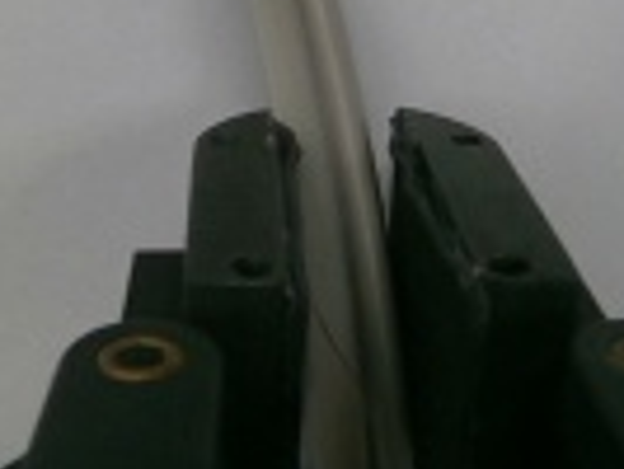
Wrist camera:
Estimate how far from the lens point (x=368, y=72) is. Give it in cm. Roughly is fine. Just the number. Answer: 10
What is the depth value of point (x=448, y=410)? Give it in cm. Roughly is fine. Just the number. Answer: 8
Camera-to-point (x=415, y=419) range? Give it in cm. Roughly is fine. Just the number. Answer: 9
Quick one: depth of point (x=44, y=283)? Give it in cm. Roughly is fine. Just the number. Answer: 9
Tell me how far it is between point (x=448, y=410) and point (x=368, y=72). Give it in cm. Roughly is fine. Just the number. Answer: 3
